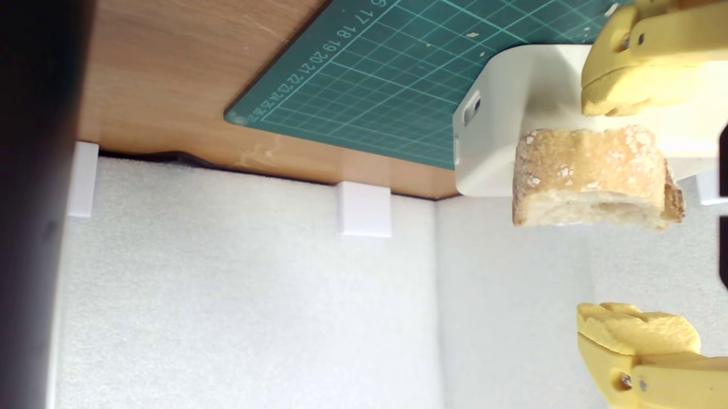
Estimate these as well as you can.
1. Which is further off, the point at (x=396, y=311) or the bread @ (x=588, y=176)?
point at (x=396, y=311)
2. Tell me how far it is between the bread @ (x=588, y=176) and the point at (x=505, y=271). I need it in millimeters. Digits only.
361
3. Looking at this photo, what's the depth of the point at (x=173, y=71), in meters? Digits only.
0.27
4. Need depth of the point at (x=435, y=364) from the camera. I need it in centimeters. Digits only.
57
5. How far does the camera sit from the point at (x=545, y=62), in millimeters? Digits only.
229
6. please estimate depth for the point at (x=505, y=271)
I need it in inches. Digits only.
21
